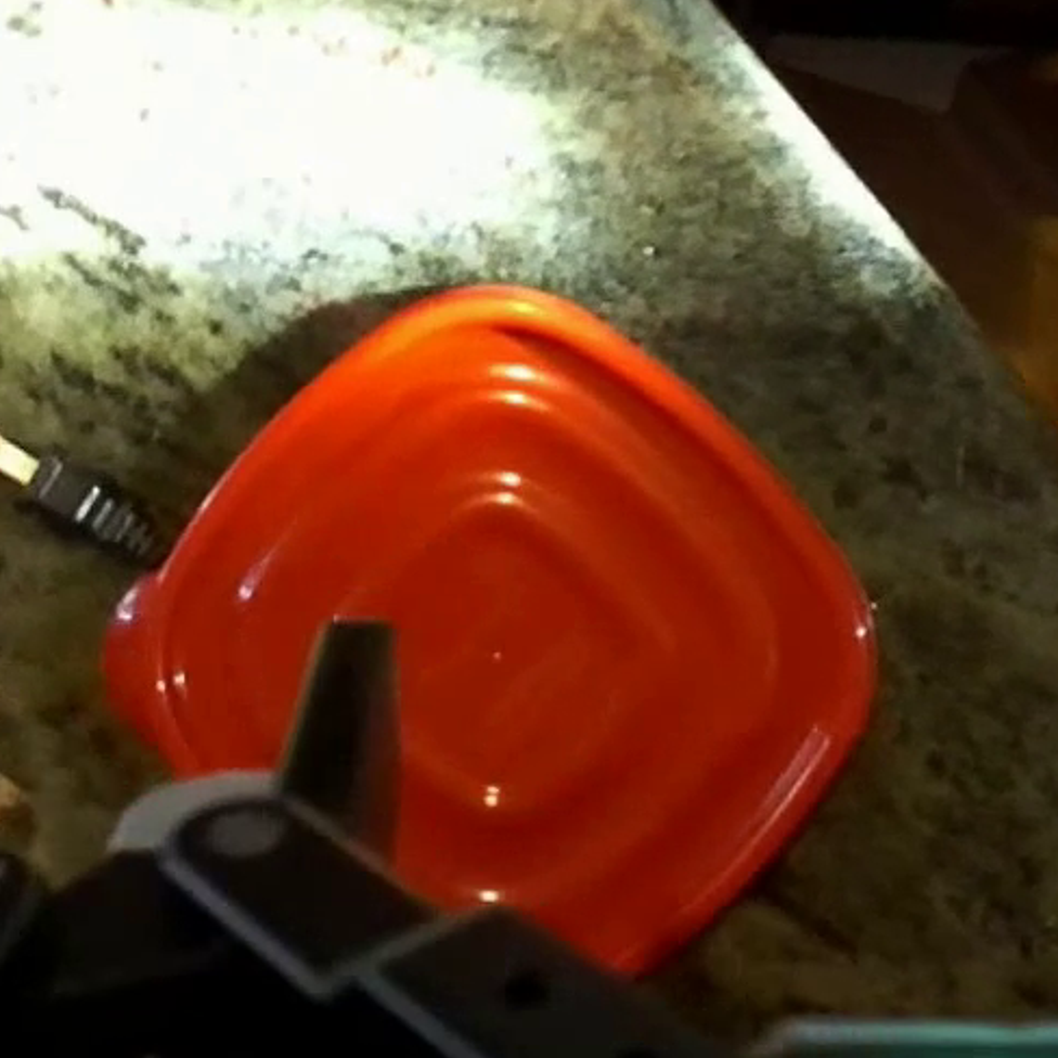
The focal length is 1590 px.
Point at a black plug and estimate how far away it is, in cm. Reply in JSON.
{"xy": [81, 504], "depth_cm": 38.4}
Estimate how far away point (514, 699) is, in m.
0.385
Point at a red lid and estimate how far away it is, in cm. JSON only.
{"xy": [530, 595], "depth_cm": 38.2}
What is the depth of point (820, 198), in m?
0.371
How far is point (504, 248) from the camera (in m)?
0.382
